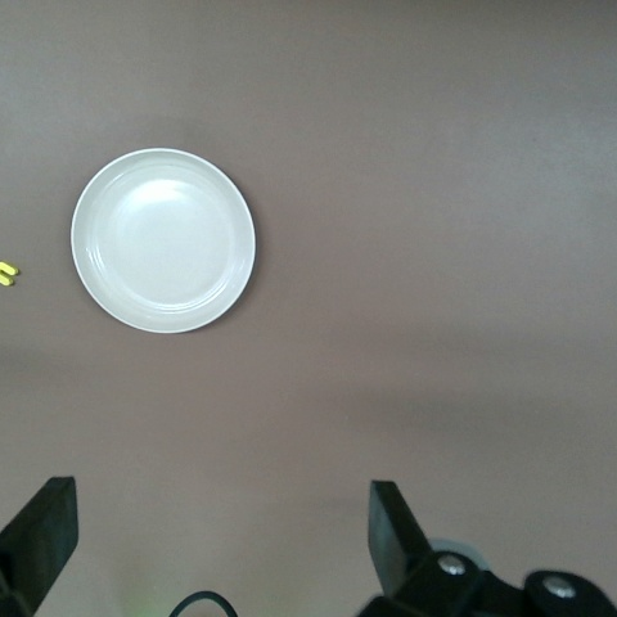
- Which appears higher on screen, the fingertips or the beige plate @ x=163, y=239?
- the beige plate @ x=163, y=239
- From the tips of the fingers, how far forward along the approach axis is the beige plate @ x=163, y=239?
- 40.6 centimetres
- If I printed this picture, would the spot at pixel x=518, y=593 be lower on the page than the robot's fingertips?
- yes
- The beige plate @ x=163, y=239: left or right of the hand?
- left
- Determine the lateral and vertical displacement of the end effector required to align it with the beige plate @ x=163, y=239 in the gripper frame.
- left: 9.3 centimetres / up: 9.2 centimetres
